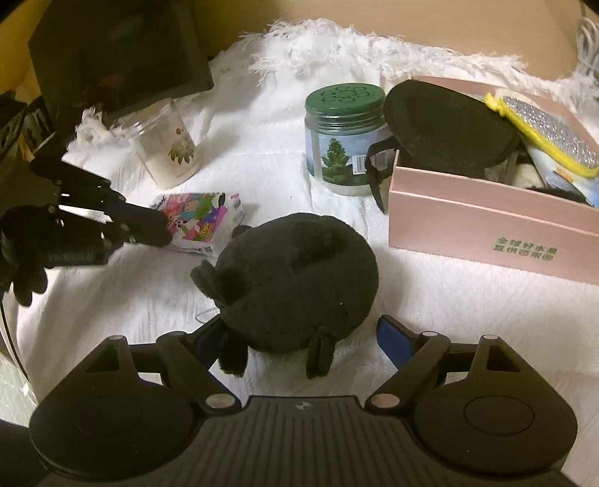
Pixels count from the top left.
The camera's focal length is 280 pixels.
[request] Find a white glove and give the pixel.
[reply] No white glove visible.
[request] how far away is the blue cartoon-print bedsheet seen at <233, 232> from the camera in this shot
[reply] Not in the image.
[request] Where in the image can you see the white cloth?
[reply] <262, 157>
